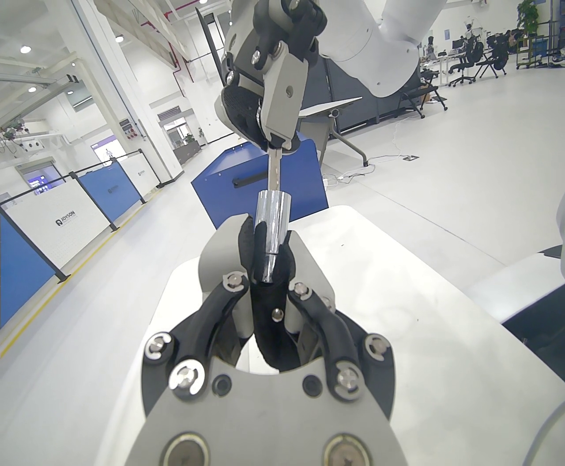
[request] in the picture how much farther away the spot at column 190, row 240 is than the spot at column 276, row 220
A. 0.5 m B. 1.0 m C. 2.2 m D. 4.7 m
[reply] C.
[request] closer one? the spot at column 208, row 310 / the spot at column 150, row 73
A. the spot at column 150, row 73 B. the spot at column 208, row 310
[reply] B.
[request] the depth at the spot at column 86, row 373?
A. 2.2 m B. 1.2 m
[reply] B.
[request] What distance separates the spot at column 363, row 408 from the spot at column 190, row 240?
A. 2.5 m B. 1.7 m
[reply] A.
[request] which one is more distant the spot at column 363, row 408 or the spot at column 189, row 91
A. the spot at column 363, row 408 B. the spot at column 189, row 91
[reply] B.
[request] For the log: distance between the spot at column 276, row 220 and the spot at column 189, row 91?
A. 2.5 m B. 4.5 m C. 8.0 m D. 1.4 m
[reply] C.
